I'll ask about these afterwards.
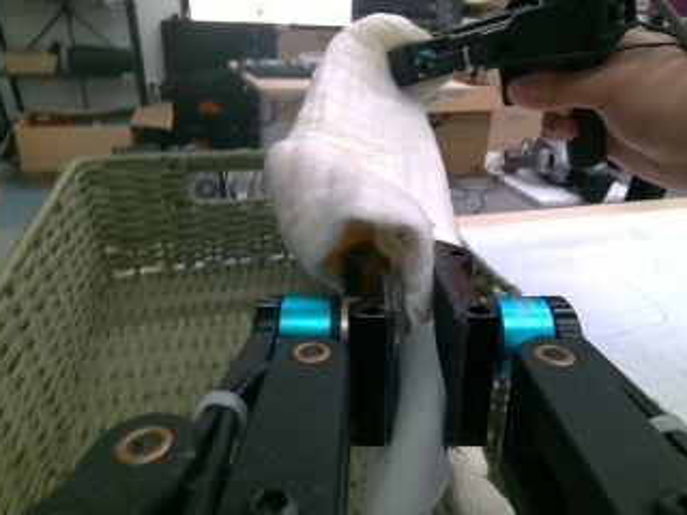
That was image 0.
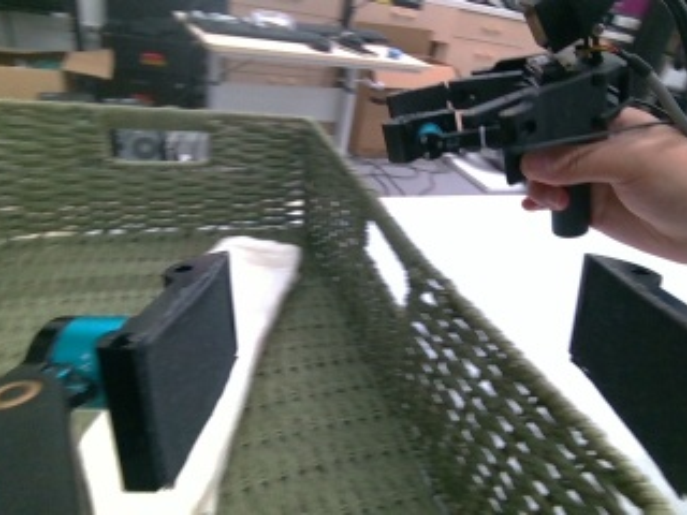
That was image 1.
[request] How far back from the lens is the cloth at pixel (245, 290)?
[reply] Roughly 0.35 m.
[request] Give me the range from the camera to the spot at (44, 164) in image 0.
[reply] Maybe 2.29 m.
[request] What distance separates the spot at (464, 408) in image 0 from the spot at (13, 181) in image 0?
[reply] Around 2.92 m.
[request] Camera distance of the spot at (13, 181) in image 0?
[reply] 2.42 m or so.
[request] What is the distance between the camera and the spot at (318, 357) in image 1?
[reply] 0.33 m, roughly.
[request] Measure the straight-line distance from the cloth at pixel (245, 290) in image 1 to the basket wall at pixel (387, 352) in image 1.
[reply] roughly 0.12 m
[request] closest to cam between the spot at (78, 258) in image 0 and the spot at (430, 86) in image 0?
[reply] The spot at (430, 86) in image 0 is closer to the camera.
